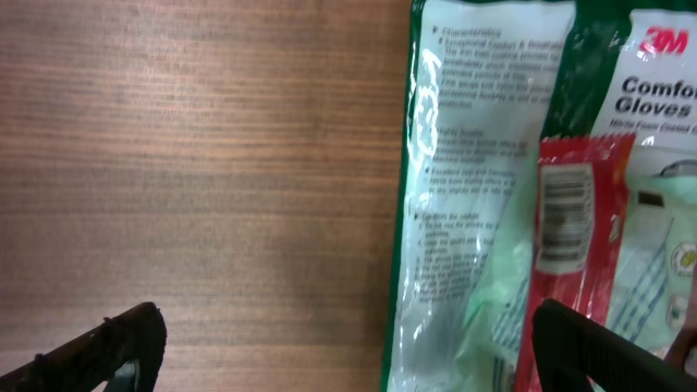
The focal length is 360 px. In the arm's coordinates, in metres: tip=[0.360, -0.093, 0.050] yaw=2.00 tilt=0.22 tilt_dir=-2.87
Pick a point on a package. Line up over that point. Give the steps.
Package: pixel (625, 90)
Spot straight below the gripper: (343, 241)
Offset right in the picture ≈ 0.102 m
Offset up in the picture ≈ 0.063 m
Picture right, in the arm's axes = (cos(yaw), sin(yaw)) = (cos(2.00), sin(2.00)) = (-0.416, 0.909)
Picture up, in the arm's axes = (-sin(yaw), cos(yaw)) = (-0.909, -0.416)
Move = offset right × picture right + offset up × picture up = 0.102 × (-0.416, 0.909) + 0.063 × (-0.909, -0.416) = (-0.100, 0.067) m
New position = tip + move = (0.360, -0.093) + (-0.100, 0.067) = (0.260, -0.026) m
Length of the move = √((-0.100)² + 0.067²) = 0.120 m
Lined up to begin with (within 0.02 m)? 0.120 ≥ 0.02, so no
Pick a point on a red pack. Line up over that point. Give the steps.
Red pack: pixel (582, 191)
Spot straight below the gripper: (343, 241)
Offset right in the picture ≈ 0.066 m
Offset up in the picture ≈ 0.035 m
Picture right, in the arm's axes = (cos(yaw), sin(yaw)) = (cos(2.00), sin(2.00)) = (-0.416, 0.909)
Picture up, in the arm's axes = (-sin(yaw), cos(yaw)) = (-0.909, -0.416)
Move = offset right × picture right + offset up × picture up = 0.066 × (-0.416, 0.909) + 0.035 × (-0.909, -0.416) = (-0.059, 0.045) m
New position = tip + move = (0.360, -0.093) + (-0.059, 0.045) = (0.301, -0.048) m
Length of the move = √((-0.059)² + 0.045²) = 0.074 m
Lined up to begin with (within 0.02 m)? 0.074 ≥ 0.02, so no
